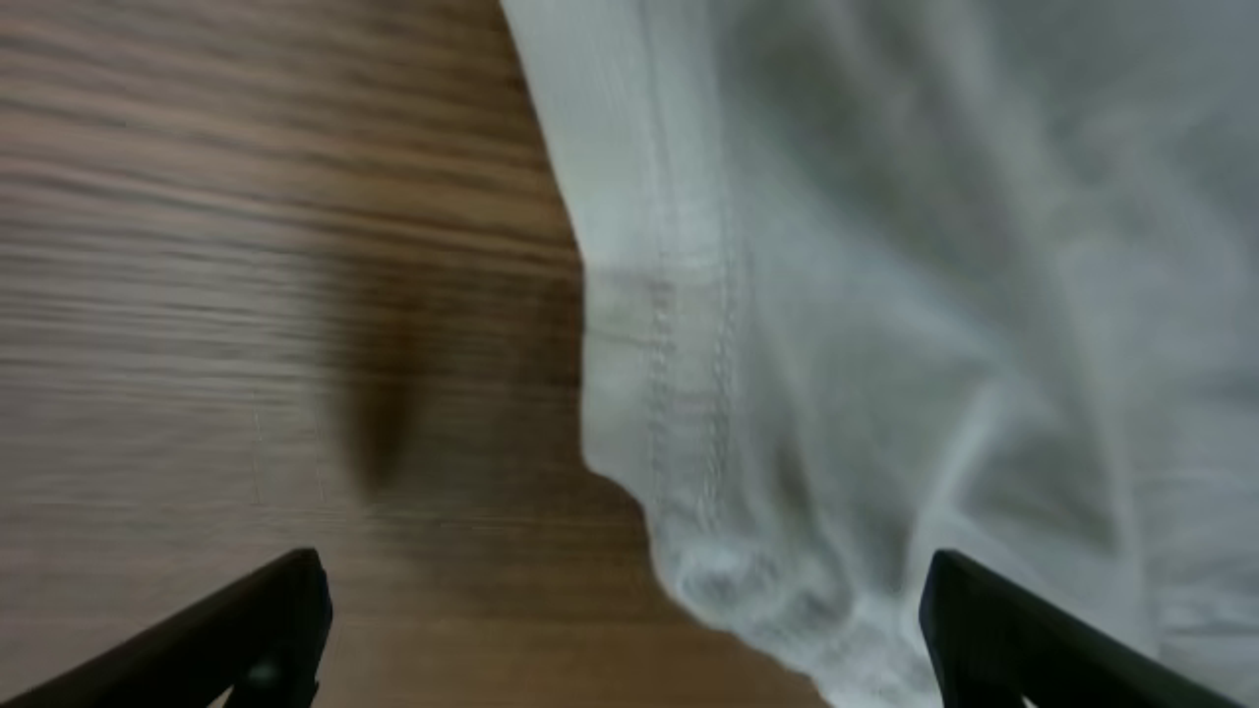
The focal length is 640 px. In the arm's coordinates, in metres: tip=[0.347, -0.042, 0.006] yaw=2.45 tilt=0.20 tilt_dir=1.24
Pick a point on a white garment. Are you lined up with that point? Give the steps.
White garment: at (911, 199)
Where the gripper would land: (617, 486)
Error right in the picture ≈ 0.038 m
Error up in the picture ≈ 0.052 m
Picture right, in the arm's axes = (cos(yaw), sin(yaw)) = (cos(2.45), sin(2.45)) = (-0.770, 0.638)
Picture up, in the arm's axes = (-sin(yaw), cos(yaw)) = (-0.638, -0.770)
Move = error right × picture right + error up × picture up = 0.038 × (-0.770, 0.638) + 0.052 × (-0.638, -0.770) = (-0.062, -0.016) m
Target = tip + move = (0.347, -0.042) + (-0.062, -0.016) = (0.285, -0.058) m
Length of the move = √((-0.062)² + (-0.016)²) = 0.064 m
Lined up (within 0.02 m)? 0.064 ≥ 0.02, so no
